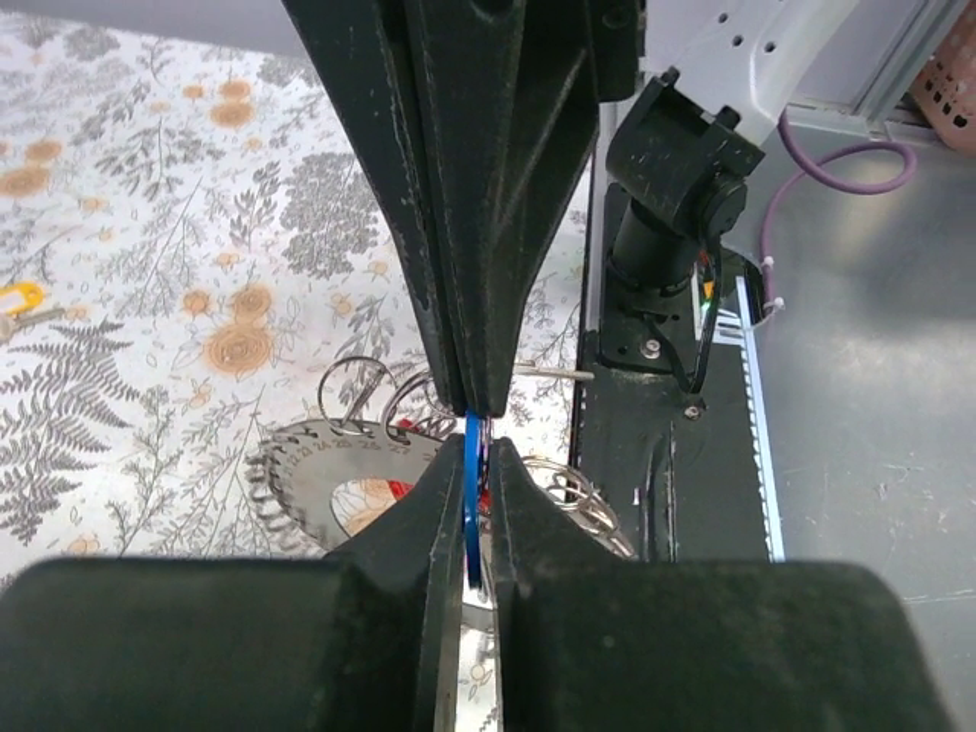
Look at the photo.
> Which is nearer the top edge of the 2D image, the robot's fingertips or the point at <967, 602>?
The robot's fingertips are closer to the top edge than the point at <967, 602>.
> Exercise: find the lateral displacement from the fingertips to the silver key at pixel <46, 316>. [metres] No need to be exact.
0.31 metres to the left, more or less.
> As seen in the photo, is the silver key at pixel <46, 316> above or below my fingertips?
In the photo, the silver key at pixel <46, 316> is above the fingertips.
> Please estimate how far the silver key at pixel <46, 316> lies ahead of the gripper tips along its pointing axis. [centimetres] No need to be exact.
21 centimetres in the pointing direction.
